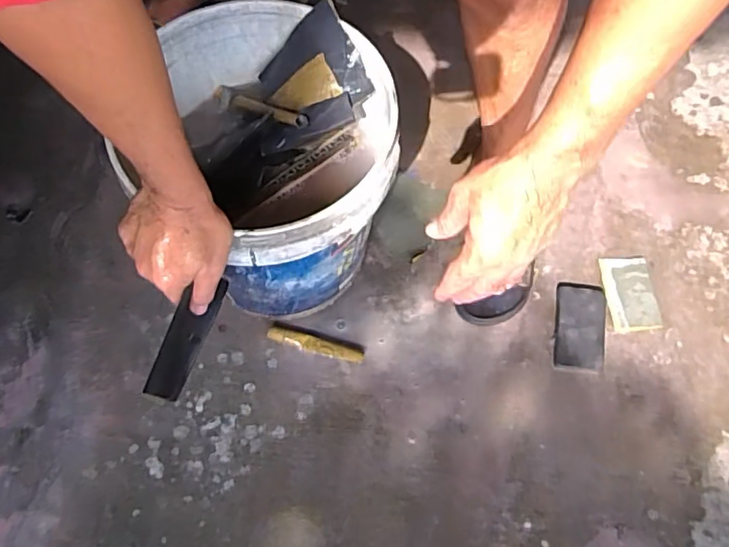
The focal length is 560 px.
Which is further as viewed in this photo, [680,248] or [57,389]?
[680,248]

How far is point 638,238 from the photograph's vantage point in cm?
89.9

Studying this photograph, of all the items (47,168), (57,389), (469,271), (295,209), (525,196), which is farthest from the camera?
(47,168)

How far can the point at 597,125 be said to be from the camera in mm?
379

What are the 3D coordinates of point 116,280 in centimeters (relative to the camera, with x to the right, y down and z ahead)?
(-37.8, 1.1, 83.9)

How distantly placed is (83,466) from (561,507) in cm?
63.5

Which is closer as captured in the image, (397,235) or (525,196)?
(525,196)

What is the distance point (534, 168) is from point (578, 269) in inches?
20.45

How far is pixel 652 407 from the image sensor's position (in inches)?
31.38

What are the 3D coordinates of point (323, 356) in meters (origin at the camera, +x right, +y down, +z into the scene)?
(-0.061, 0.120, 0.801)

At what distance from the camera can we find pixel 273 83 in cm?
68.6

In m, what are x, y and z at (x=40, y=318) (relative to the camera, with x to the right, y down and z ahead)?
(-0.476, 0.066, 0.803)

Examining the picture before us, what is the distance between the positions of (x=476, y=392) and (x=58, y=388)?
58.8 cm

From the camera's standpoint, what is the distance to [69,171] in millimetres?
890

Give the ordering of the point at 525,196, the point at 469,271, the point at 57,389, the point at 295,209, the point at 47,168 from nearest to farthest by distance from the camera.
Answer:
the point at 525,196 → the point at 469,271 → the point at 295,209 → the point at 57,389 → the point at 47,168

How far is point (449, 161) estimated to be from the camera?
95.1 centimetres

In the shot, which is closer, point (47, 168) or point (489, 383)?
point (489, 383)

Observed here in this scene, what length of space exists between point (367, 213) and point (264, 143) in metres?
0.162

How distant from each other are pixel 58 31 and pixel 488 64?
432 mm

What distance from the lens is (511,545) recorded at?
71.7 cm

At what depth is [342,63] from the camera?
631mm

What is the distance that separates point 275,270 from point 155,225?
17.2 centimetres

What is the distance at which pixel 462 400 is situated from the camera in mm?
786
